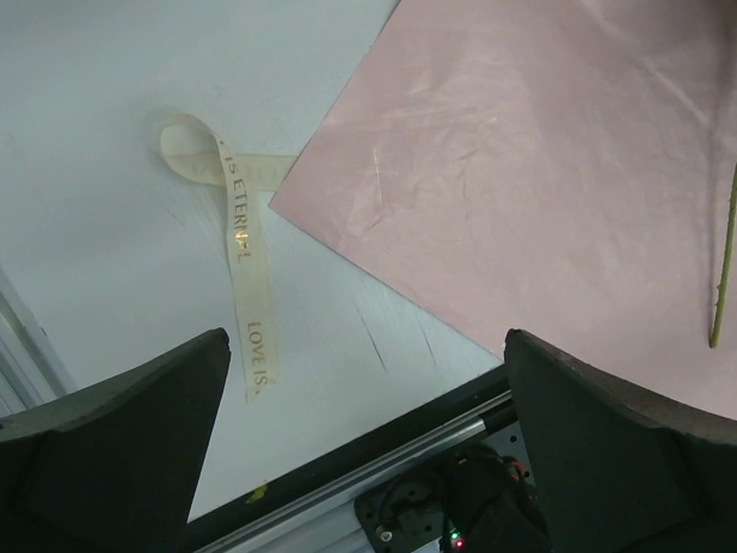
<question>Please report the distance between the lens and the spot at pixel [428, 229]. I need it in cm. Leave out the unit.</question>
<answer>36.2</answer>
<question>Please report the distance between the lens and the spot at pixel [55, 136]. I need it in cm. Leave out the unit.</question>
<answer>30.2</answer>
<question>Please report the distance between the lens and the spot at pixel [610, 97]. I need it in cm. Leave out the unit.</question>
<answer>37.4</answer>
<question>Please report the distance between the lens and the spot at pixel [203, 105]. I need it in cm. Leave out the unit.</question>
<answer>31.6</answer>
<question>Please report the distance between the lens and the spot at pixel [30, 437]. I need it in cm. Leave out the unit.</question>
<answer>6.6</answer>
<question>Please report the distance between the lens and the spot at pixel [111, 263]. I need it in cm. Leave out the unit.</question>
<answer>32.1</answer>
